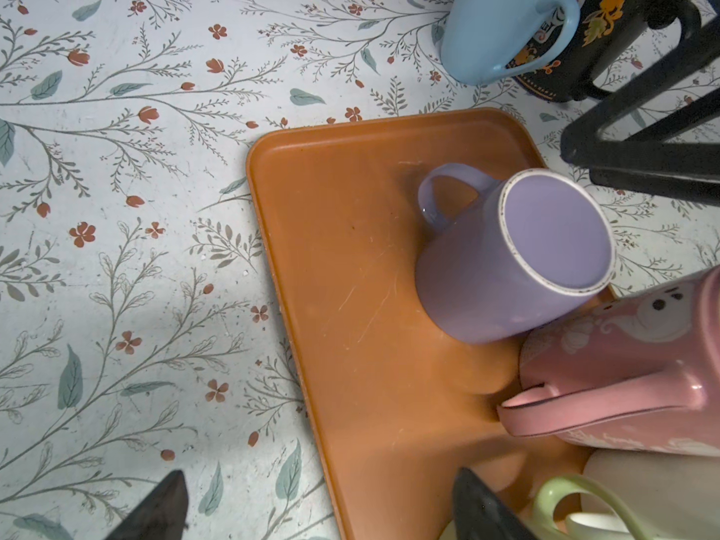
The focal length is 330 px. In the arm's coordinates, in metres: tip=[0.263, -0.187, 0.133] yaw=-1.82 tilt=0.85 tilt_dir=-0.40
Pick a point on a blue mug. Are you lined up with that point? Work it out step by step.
Blue mug: at (489, 30)
Going straight down, the gripper lands at: (284, 461)
Error right in the image ≈ 0.162 m
Error up in the image ≈ 0.318 m
Image right, in the arm's axes = (cos(yaw), sin(yaw)) = (cos(-1.82), sin(-1.82)) = (-0.247, -0.969)
Image up, in the arm's axes = (-sin(yaw), cos(yaw)) = (0.969, -0.247)
Move = error right * image right + error up * image up = 0.162 * (-0.247, -0.969) + 0.318 * (0.969, -0.247) = (0.268, -0.236) m
Goal = tip + move = (0.263, -0.187) + (0.268, -0.236) = (0.531, -0.423) m
Distance to move = sqrt(0.268^2 + (-0.236)^2) = 0.357 m
Lined up (within 0.02 m)? 0.357 >= 0.02, so no
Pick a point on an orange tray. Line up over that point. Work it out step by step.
Orange tray: at (406, 391)
Going straight down, the gripper lands at: (284, 461)
Error right in the image ≈ 0.082 m
Error up in the image ≈ 0.039 m
Image right, in the arm's axes = (cos(yaw), sin(yaw)) = (cos(-1.82), sin(-1.82)) = (-0.247, -0.969)
Image up, in the arm's axes = (-sin(yaw), cos(yaw)) = (0.969, -0.247)
Move = error right * image right + error up * image up = 0.082 * (-0.247, -0.969) + 0.039 * (0.969, -0.247) = (0.018, -0.089) m
Goal = tip + move = (0.263, -0.187) + (0.018, -0.089) = (0.281, -0.276) m
Distance to move = sqrt(0.018^2 + (-0.089)^2) = 0.091 m
Already lined up (within 0.02 m)? 0.091 >= 0.02, so no
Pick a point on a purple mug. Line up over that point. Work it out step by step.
Purple mug: at (515, 263)
Going straight down, the gripper lands at: (284, 461)
Error right in the image ≈ 0.111 m
Error up in the image ≈ 0.091 m
Image right, in the arm's axes = (cos(yaw), sin(yaw)) = (cos(-1.82), sin(-1.82)) = (-0.247, -0.969)
Image up, in the arm's axes = (-sin(yaw), cos(yaw)) = (0.969, -0.247)
Move = error right * image right + error up * image up = 0.111 * (-0.247, -0.969) + 0.091 * (0.969, -0.247) = (0.061, -0.130) m
Goal = tip + move = (0.263, -0.187) + (0.061, -0.130) = (0.324, -0.317) m
Distance to move = sqrt(0.061^2 + (-0.130)^2) = 0.144 m
Already lined up (within 0.02 m)? 0.144 >= 0.02, so no
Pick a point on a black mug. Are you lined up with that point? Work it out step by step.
Black mug: at (614, 21)
Going straight down, the gripper lands at: (284, 461)
Error right in the image ≈ 0.266 m
Error up in the image ≈ 0.321 m
Image right, in the arm's axes = (cos(yaw), sin(yaw)) = (cos(-1.82), sin(-1.82)) = (-0.247, -0.969)
Image up, in the arm's axes = (-sin(yaw), cos(yaw)) = (0.969, -0.247)
Move = error right * image right + error up * image up = 0.266 * (-0.247, -0.969) + 0.321 * (0.969, -0.247) = (0.245, -0.337) m
Goal = tip + move = (0.263, -0.187) + (0.245, -0.337) = (0.508, -0.524) m
Distance to move = sqrt(0.245^2 + (-0.337)^2) = 0.417 m
Lined up (within 0.02 m)? 0.417 >= 0.02, so no
